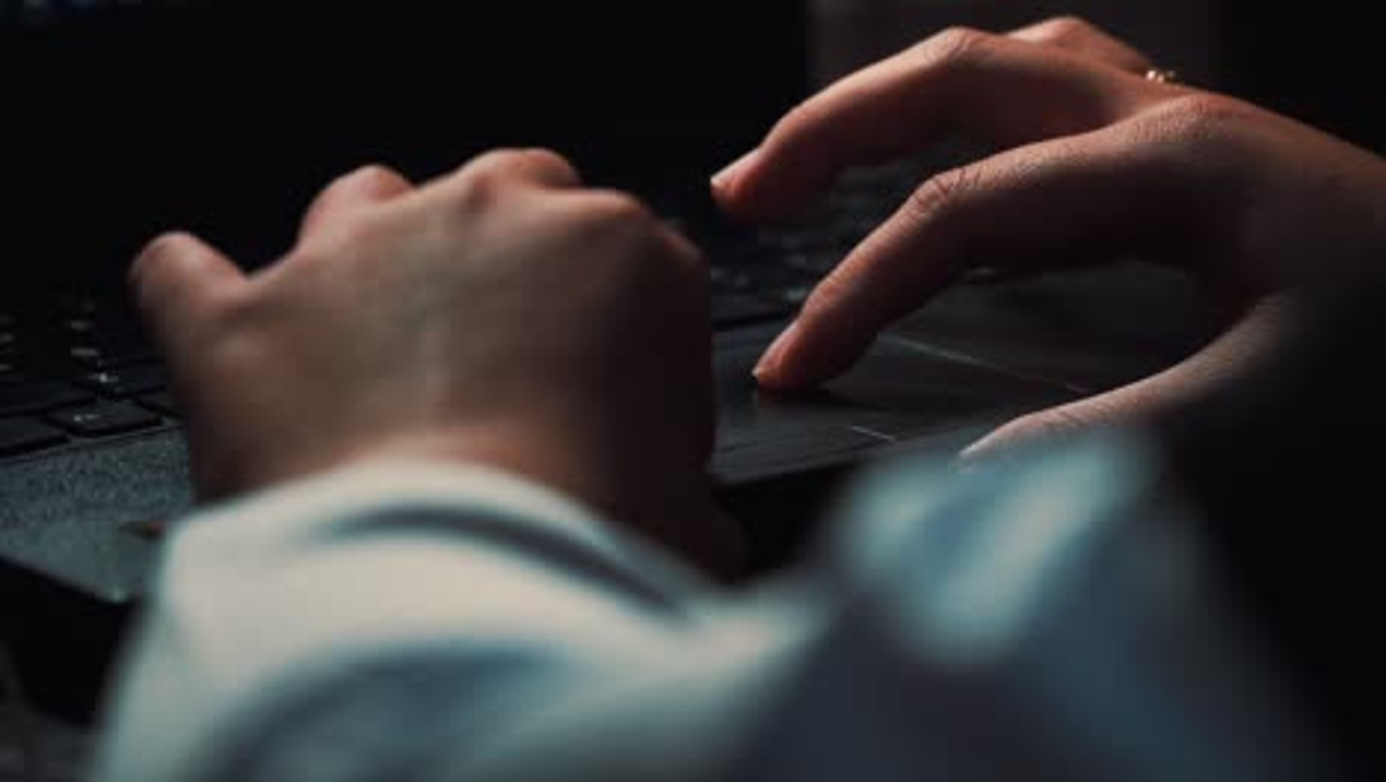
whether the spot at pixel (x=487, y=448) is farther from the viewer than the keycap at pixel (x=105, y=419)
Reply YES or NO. NO
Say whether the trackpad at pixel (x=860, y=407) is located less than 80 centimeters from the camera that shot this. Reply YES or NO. YES
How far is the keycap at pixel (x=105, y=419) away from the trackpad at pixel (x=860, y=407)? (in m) 0.120 meters
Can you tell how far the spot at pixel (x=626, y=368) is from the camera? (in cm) 42.1 centimeters
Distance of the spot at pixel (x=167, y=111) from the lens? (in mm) 705 millimeters
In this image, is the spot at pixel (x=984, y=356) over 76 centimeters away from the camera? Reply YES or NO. NO
